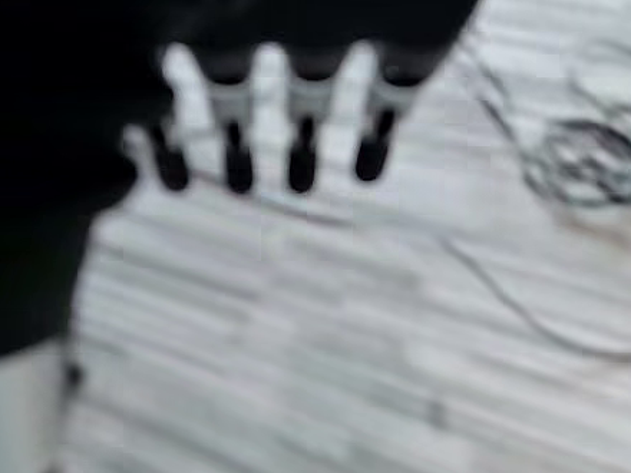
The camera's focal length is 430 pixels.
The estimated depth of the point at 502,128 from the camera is 0.618 meters.
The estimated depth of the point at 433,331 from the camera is 0.462 meters.
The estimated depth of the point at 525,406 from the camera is 0.418 meters.
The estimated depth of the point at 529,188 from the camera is 0.559 meters.
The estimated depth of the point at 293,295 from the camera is 0.491 meters.
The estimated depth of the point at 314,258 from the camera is 0.516 meters.
